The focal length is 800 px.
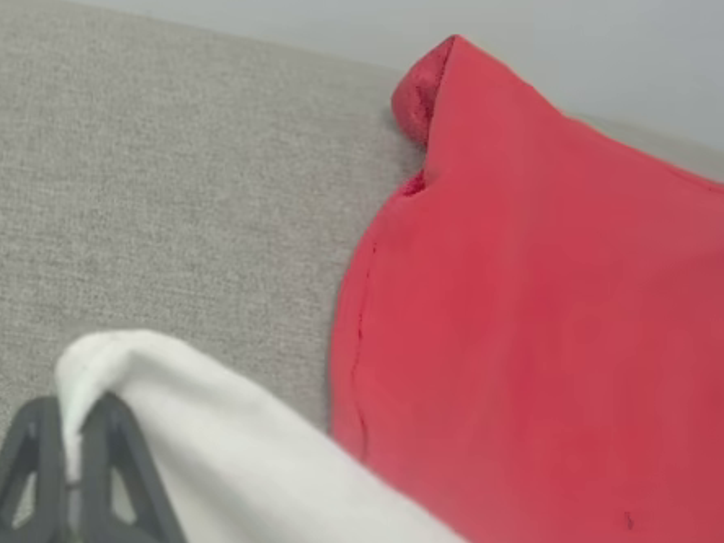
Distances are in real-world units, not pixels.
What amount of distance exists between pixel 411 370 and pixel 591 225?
0.120m

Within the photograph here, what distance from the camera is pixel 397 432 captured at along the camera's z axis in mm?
198

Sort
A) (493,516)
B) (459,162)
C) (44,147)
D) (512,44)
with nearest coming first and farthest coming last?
(493,516) → (44,147) → (459,162) → (512,44)

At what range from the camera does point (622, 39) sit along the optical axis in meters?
0.614

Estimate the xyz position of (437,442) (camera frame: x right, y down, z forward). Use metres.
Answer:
(0.018, 0.041, 0.203)

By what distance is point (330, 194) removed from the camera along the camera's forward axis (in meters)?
0.278

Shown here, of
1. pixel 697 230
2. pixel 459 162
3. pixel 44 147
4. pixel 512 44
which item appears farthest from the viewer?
pixel 512 44

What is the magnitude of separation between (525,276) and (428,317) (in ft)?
0.155

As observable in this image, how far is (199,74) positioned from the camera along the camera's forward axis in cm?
32.2

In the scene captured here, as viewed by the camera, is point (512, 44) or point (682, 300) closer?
point (682, 300)

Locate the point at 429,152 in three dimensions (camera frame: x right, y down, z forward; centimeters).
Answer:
(2.1, -4.0, 30.1)

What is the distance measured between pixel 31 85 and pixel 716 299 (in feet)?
0.797

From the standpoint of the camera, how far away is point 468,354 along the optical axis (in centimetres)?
23.4

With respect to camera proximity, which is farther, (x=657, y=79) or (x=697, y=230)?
(x=657, y=79)

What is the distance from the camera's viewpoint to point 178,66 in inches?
12.63

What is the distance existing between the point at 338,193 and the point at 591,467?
0.116 metres

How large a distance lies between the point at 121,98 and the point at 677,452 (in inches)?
8.01

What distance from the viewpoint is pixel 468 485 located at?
0.197 meters

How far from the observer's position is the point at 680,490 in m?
0.229

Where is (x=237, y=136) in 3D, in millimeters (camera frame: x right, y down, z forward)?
(-44, -48, 289)

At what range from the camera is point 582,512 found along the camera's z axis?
208mm

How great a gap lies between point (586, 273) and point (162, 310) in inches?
5.79

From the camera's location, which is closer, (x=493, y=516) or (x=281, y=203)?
(x=493, y=516)
